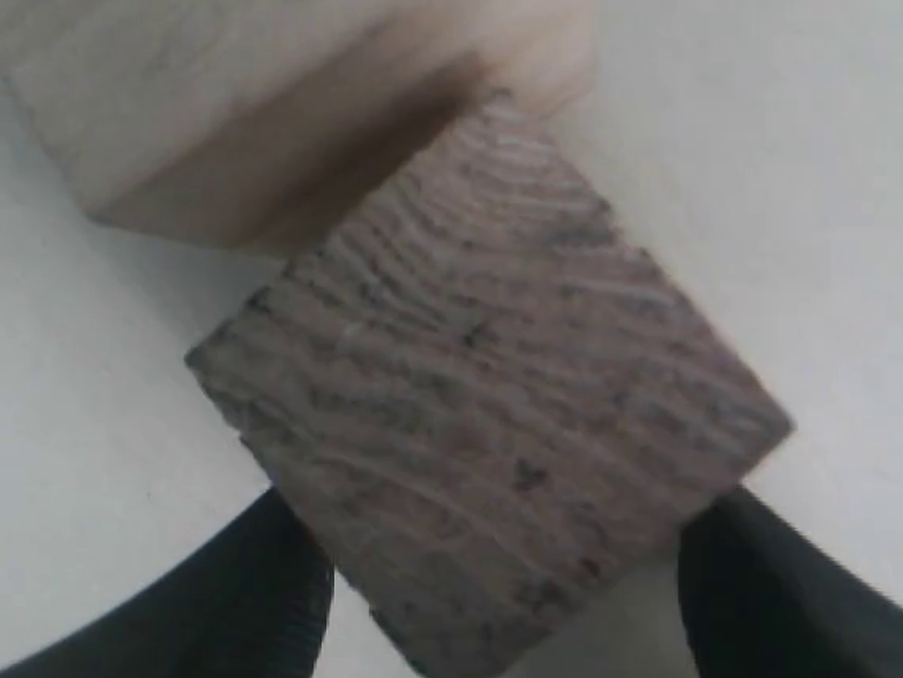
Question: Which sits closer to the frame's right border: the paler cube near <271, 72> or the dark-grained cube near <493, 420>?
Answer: the dark-grained cube

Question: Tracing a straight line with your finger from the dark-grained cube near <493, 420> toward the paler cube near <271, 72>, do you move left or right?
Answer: left

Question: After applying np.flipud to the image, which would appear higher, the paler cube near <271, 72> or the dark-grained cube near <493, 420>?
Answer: the dark-grained cube

